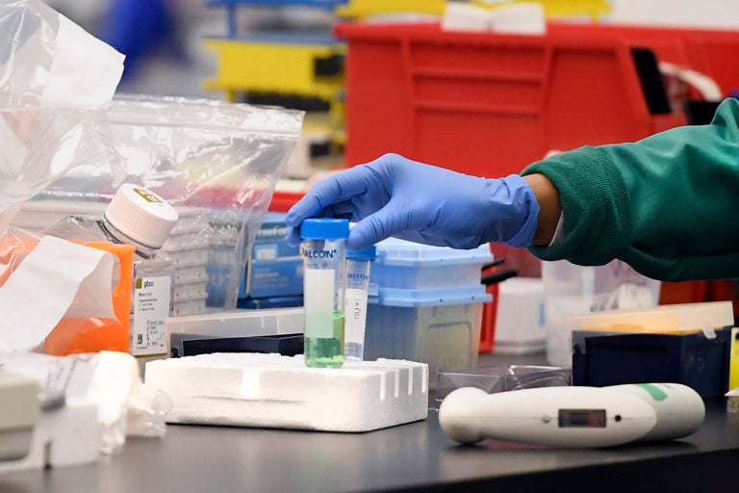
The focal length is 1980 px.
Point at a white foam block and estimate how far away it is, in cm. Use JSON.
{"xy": [291, 391], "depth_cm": 129.2}
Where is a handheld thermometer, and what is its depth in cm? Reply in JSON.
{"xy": [573, 414], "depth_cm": 126.2}
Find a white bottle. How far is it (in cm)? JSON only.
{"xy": [149, 262], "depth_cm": 147.0}
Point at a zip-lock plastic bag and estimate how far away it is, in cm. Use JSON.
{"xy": [189, 179], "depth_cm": 157.4}
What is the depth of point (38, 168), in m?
1.430
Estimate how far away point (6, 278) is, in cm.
138.3
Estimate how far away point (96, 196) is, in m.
1.525
